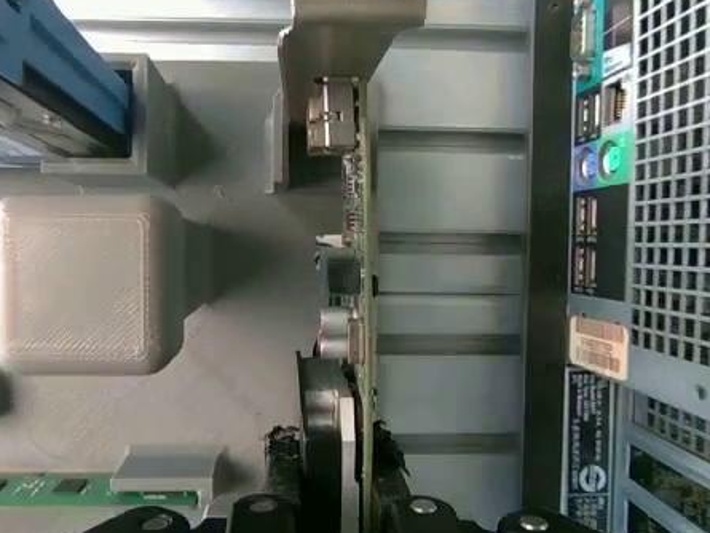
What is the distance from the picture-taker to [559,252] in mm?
239

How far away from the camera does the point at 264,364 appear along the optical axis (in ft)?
0.786

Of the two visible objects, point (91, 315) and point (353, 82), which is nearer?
point (91, 315)

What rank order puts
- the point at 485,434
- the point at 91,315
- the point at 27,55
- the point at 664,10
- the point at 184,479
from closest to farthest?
the point at 91,315, the point at 27,55, the point at 664,10, the point at 184,479, the point at 485,434

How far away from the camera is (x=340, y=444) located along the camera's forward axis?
0.130 m

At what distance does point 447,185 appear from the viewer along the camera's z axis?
25.0 cm

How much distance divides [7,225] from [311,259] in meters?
0.152

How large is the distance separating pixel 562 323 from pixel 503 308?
0.077ft

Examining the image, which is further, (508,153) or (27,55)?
(508,153)

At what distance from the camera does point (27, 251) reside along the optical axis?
9.4 centimetres

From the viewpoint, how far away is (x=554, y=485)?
0.800ft

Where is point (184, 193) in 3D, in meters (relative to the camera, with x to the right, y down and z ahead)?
(-0.065, -0.027, 0.233)

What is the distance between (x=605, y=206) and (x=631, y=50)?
1.93 inches

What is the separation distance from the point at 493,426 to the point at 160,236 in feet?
0.628

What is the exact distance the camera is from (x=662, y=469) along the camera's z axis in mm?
214

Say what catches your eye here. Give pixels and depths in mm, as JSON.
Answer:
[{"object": "grey holder", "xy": [82, 286], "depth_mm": 95}, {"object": "gpu", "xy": [343, 359], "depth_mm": 149}]

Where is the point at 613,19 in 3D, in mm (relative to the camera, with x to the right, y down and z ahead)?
(83, -80, 210)

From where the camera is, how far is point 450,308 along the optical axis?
252 mm
